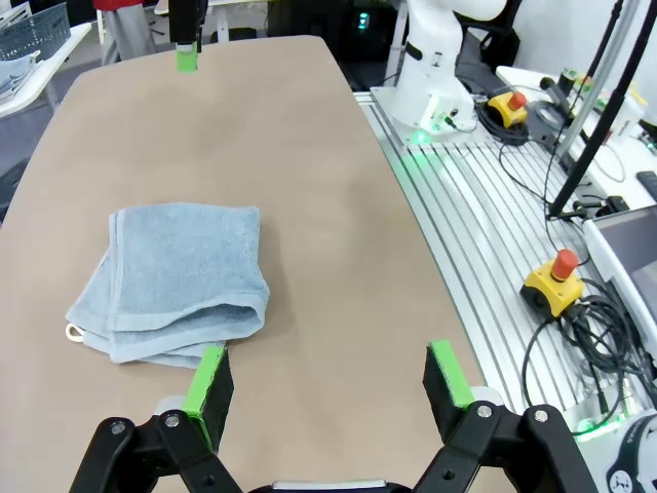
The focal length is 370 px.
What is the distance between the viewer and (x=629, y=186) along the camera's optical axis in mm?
710

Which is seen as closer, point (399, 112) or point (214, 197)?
point (214, 197)

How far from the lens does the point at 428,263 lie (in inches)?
16.27

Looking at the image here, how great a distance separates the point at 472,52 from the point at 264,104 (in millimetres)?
2952

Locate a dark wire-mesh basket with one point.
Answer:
(41, 23)

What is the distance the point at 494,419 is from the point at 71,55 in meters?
4.254

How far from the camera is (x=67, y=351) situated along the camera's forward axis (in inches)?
12.46

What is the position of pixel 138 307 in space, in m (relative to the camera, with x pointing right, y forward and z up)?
(-0.198, 0.356, -0.056)

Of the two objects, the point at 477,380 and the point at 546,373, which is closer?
the point at 477,380

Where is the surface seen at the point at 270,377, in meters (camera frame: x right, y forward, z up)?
(-0.051, 0.327, -0.113)

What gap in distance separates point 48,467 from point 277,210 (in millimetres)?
391

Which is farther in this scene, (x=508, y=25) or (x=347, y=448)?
(x=508, y=25)

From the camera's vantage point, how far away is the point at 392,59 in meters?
1.884

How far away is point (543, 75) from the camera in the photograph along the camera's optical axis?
1.006 m

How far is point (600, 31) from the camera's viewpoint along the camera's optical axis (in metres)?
1.572

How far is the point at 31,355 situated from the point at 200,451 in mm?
373

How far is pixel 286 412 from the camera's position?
309 millimetres

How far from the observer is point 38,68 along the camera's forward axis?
0.740m

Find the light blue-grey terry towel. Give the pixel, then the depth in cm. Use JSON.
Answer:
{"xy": [169, 278], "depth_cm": 37.9}
